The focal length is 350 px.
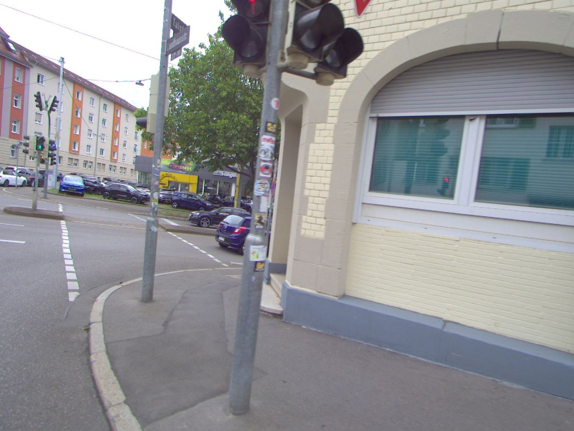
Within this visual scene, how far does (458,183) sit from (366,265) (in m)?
1.31

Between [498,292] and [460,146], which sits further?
[460,146]

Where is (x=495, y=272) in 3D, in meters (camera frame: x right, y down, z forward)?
(2.04, 0.54, 3.44)

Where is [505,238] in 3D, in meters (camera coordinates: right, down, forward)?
(2.12, 0.21, 3.41)

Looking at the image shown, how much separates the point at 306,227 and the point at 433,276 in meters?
1.52

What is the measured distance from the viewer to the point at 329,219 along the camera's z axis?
414cm

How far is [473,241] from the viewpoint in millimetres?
3563

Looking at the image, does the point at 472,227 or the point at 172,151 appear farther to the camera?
the point at 172,151

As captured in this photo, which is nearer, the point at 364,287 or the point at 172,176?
the point at 364,287

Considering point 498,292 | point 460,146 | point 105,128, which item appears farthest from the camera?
point 105,128

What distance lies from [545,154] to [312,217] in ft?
7.88

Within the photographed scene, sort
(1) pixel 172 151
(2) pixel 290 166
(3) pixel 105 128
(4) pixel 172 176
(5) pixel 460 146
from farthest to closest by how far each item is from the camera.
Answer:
(3) pixel 105 128 > (4) pixel 172 176 > (1) pixel 172 151 > (2) pixel 290 166 > (5) pixel 460 146

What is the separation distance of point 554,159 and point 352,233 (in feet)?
6.75

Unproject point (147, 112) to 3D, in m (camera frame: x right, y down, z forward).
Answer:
(-1.99, -1.42, 5.12)

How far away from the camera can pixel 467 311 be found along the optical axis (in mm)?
3562

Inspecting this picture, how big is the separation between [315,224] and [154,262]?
7.97ft

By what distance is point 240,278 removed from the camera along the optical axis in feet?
28.7

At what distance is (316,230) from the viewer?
14.0ft

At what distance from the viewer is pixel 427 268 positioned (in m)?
3.78

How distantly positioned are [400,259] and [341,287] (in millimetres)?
751

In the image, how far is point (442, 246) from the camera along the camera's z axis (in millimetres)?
3694

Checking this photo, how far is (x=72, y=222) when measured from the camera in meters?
14.2

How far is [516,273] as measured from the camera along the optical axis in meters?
3.35
